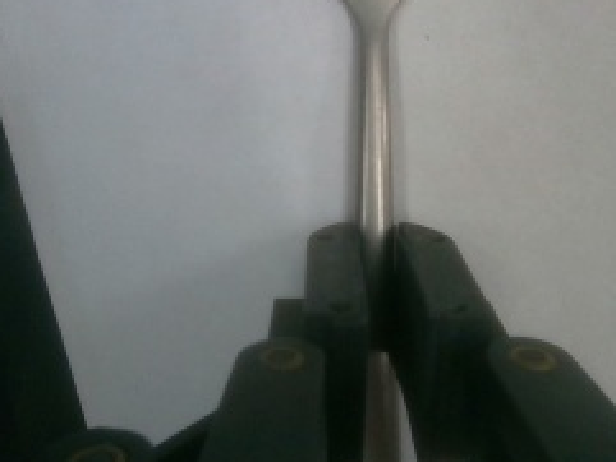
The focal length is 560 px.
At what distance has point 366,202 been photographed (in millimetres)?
99

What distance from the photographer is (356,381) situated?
71 mm

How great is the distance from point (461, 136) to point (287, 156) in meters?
0.034

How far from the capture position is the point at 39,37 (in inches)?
4.31

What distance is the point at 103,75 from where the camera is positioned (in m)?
0.110

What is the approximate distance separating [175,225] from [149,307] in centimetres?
1.7

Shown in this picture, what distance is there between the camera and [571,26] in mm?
105

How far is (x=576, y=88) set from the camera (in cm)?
10.6

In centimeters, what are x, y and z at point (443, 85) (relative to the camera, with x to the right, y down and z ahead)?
(2.6, -2.8, 10.7)

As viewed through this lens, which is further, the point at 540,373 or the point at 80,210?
the point at 80,210

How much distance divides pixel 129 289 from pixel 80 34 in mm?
51

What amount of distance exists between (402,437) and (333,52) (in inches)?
2.82

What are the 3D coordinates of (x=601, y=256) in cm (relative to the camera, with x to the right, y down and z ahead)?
(5.8, 0.5, 10.8)

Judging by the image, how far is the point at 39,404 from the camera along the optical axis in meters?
0.115

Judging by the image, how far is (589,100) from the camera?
10.6 cm

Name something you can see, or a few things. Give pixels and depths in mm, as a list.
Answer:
- metal fork [374, 116]: 106 mm

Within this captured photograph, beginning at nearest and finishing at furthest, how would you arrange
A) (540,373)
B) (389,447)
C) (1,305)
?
(540,373) → (389,447) → (1,305)
